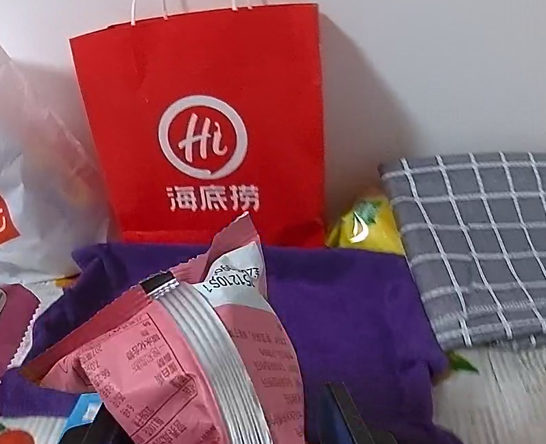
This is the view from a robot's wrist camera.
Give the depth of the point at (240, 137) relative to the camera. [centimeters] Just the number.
38.5
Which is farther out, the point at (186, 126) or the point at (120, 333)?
point at (186, 126)
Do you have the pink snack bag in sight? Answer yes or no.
Yes
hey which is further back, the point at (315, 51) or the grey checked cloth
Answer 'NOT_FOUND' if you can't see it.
grey checked cloth
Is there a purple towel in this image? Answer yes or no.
Yes
